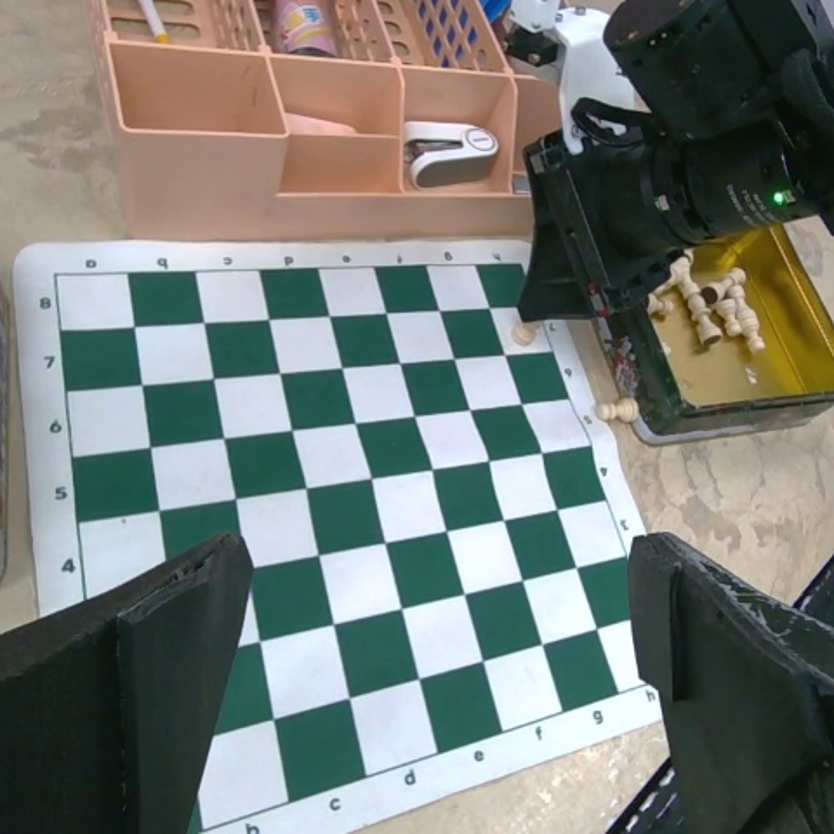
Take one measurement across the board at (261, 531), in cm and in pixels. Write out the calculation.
True size ≈ 33.2 cm
Edges: (35, 550), (632, 501)
Size in pixels = √((632 - 35)² + (550 - 501)²) = 599 px
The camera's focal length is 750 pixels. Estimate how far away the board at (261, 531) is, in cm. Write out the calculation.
Depth = focal length · true size / size in pixels = 750 · 33.2 / 599 = 41.6 cm
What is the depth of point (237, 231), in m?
0.454
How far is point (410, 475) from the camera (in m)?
0.432
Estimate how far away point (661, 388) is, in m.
0.479
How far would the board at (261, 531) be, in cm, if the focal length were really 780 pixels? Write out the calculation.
Depth = focal length · true size / size in pixels = 780 · 33.2 / 599 = 43.2 cm
